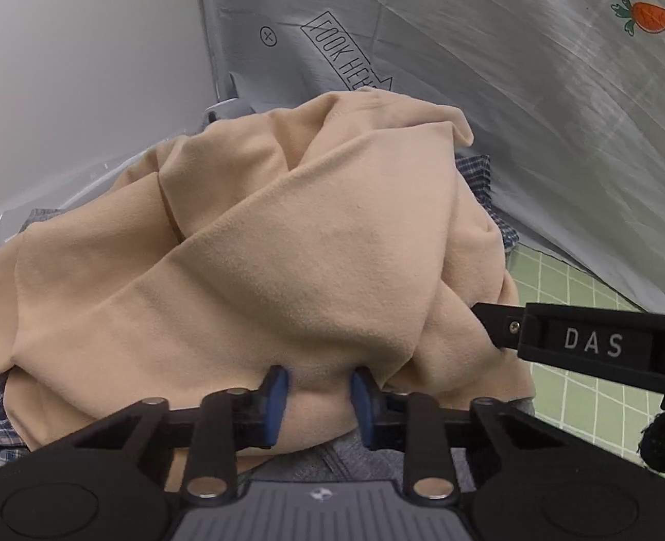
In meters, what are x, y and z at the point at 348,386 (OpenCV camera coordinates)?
(0.007, 0.046, 0.149)

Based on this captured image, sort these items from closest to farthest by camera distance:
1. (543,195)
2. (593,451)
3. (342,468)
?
(593,451), (342,468), (543,195)

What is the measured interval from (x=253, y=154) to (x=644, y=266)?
1.503ft

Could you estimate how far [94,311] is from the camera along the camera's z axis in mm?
143

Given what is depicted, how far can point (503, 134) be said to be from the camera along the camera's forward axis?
0.365 m

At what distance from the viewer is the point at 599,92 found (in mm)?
270

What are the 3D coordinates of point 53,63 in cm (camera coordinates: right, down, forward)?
(-24.7, -19.0, 23.9)

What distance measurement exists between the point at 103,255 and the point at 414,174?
144 millimetres

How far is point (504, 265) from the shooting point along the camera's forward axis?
7.15 inches

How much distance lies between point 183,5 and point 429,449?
48.4 centimetres

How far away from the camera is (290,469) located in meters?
0.160

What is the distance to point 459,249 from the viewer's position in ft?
0.555

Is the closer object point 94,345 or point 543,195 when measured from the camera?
point 94,345

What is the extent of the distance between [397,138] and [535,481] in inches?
5.97

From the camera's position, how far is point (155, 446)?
7.5cm

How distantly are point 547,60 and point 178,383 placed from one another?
386 millimetres

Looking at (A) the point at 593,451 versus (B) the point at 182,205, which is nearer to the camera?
(A) the point at 593,451

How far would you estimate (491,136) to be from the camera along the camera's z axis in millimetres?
376

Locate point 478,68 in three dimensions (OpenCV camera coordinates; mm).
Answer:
(148, -204, 328)

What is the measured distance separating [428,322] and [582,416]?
0.777 ft

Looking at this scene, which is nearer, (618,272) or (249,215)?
(249,215)

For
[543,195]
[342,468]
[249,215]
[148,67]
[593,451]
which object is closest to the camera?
[593,451]

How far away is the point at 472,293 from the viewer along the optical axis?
165 mm
